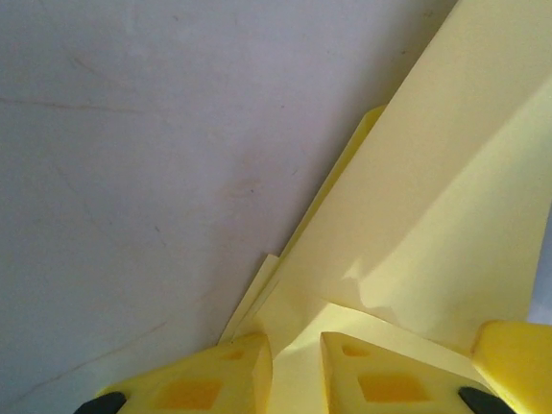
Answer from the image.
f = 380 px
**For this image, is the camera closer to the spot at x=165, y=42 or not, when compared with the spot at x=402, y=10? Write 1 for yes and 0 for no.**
1

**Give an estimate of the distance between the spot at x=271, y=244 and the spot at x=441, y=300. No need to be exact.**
~0.08 m

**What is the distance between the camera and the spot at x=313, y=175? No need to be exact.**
It's about 0.09 m away.

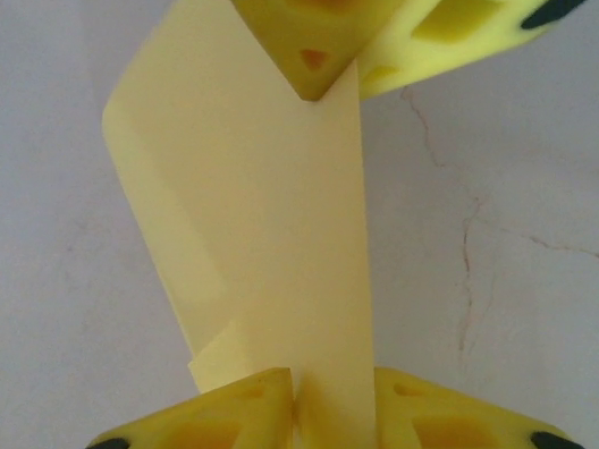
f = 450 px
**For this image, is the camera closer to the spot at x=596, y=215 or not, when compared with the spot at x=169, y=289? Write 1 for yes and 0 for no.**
1

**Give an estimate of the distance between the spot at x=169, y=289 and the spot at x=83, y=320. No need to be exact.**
~0.03 m

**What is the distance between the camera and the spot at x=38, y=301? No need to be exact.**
It's about 0.15 m away.

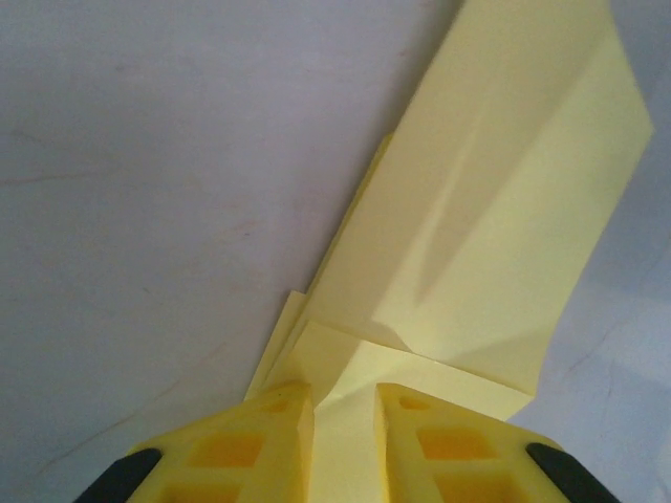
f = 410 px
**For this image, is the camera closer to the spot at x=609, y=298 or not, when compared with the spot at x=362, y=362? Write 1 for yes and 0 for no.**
0

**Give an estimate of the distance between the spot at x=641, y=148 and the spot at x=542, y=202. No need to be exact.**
~0.06 m

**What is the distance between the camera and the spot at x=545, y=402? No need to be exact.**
It's about 0.16 m away.

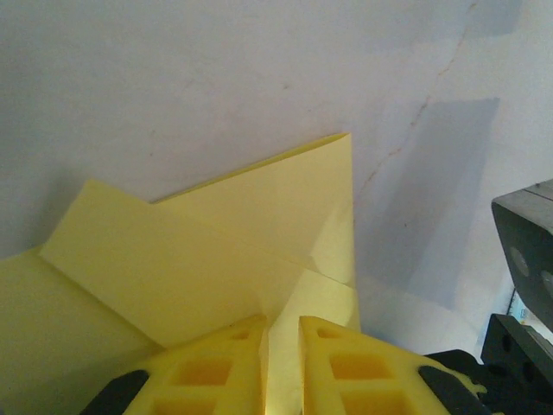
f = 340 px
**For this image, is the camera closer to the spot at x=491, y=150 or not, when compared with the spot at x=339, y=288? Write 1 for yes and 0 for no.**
0

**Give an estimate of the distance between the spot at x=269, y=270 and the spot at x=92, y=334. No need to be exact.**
~0.04 m

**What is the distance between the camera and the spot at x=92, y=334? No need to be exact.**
It's about 0.06 m away.

